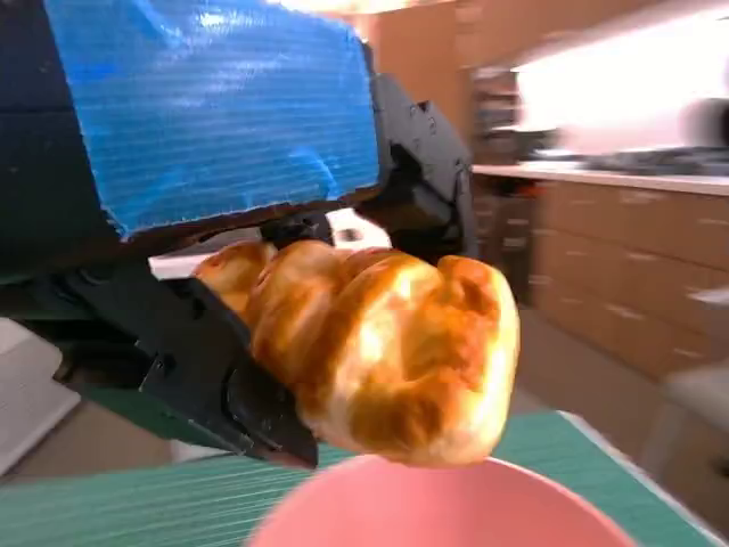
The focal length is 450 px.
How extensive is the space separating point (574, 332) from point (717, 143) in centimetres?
114.6

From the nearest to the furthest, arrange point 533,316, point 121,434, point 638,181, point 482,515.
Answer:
point 482,515, point 121,434, point 638,181, point 533,316

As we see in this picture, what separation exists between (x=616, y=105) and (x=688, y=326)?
52.37 inches

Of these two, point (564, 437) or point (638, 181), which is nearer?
point (564, 437)

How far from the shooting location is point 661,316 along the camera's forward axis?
2.039 meters

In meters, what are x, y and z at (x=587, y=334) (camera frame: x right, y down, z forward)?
(1.246, 0.322, 2.469)

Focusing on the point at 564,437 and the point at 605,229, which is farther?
the point at 605,229

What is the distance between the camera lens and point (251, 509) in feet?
1.203

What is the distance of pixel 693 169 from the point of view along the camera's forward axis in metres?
2.096

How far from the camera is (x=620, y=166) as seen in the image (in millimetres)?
2444

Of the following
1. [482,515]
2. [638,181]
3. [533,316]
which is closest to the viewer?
[482,515]

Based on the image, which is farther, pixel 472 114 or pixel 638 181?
pixel 472 114

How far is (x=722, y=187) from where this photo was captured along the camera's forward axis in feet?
5.812

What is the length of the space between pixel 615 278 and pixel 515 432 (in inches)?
84.01

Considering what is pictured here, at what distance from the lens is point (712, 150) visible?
204.0 cm

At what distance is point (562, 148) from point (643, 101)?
0.581m

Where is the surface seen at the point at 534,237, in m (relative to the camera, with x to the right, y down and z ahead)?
(1.098, -0.248, 2.848)

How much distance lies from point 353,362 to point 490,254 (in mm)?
3374

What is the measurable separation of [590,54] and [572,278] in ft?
4.425

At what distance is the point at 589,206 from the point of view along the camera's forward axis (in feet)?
7.942

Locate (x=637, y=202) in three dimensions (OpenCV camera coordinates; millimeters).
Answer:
(1325, -358, 2140)

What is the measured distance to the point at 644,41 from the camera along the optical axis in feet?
7.666

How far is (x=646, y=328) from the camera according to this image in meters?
2.115
